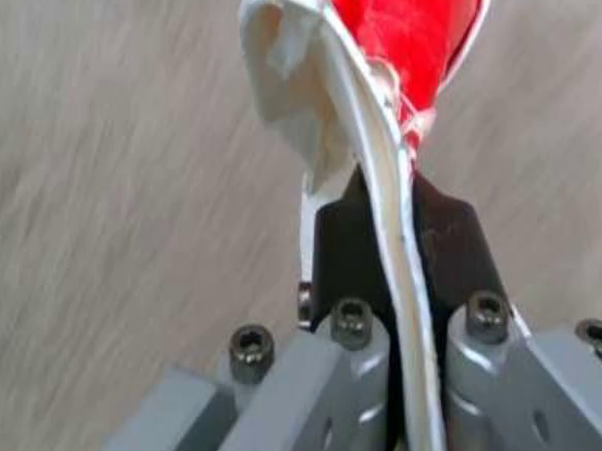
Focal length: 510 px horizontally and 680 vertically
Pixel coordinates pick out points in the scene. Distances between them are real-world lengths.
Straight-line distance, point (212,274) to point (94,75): 3.7 inches.
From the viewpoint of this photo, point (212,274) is 8.5 inches away.
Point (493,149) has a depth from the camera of 9.5 inches.
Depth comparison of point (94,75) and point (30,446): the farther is point (94,75).
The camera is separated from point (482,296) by 3.7 inches.
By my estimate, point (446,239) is 4.3 inches from the camera.
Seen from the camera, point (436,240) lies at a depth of 4.3 inches.
